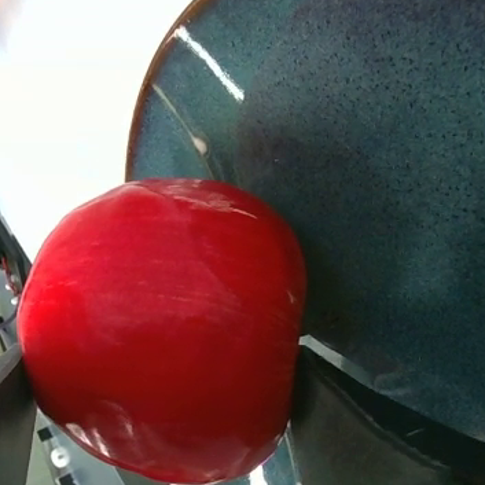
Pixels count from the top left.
The lateral move that lines the hand up with the plate at x=407, y=105 is 4.5 cm right.
